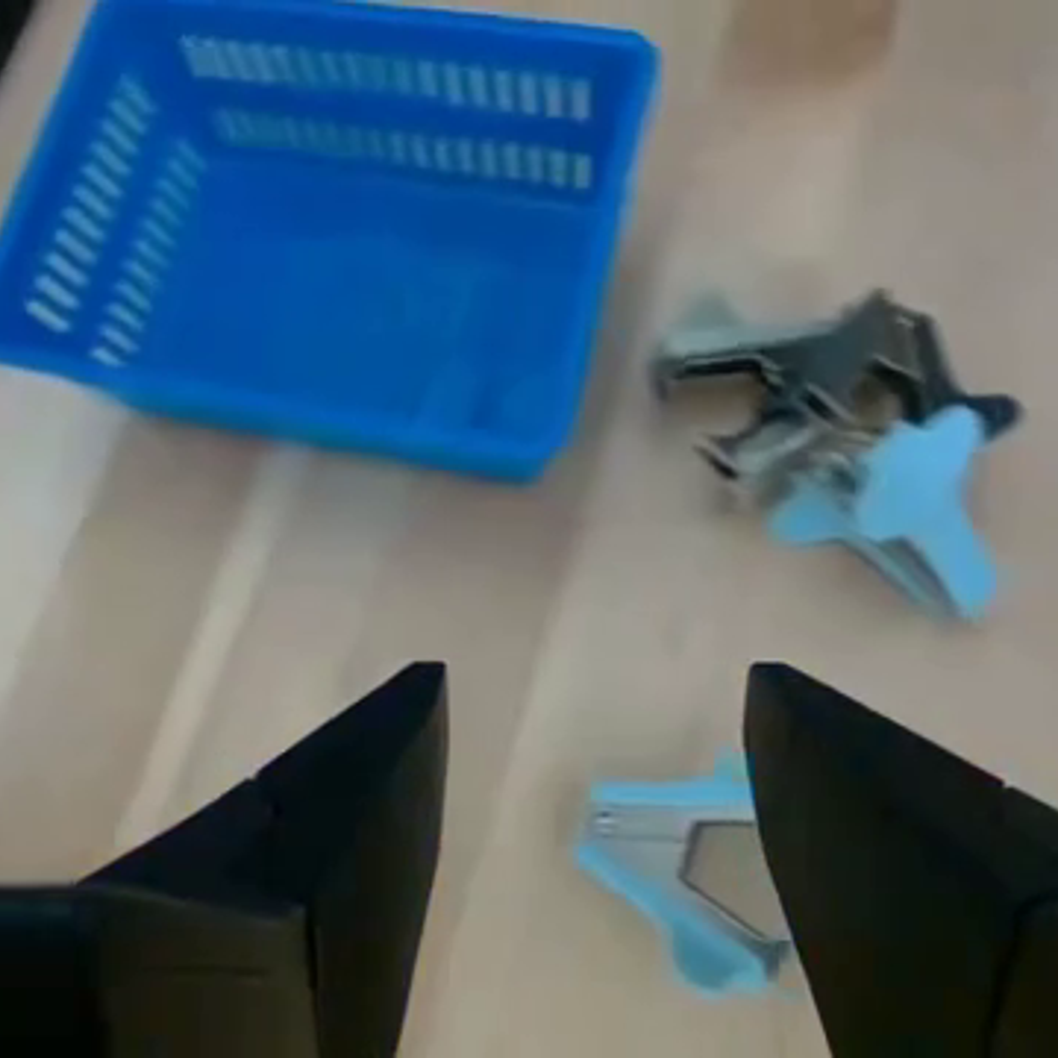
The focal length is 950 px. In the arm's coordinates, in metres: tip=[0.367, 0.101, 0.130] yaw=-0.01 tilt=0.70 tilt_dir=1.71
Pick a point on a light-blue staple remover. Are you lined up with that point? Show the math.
Light-blue staple remover: at (689, 877)
Spot straight below the gripper: (615, 792)
Offset right in the picture ~ 0.017 m
Offset up in the picture ~ -0.019 m
Picture right, in the arm's axes = (cos(yaw), sin(yaw)) = (cos(-0.01), sin(-0.01)) = (1.000, -0.010)
Picture up, in the arm's axes = (-sin(yaw), cos(yaw)) = (0.010, 1.000)
Move = offset right * picture right + offset up * picture up = 0.017 * (1.000, -0.010) + (-0.019) * (0.010, 1.000) = (0.017, -0.019) m
Goal = tip + move = (0.367, 0.101) + (0.017, -0.019) = (0.384, 0.082) m
Length of the move = sqrt(0.017**2 + (-0.019)**2) = 0.025 m
Lined up (within 0.02 m)? 0.025 >= 0.02, so no
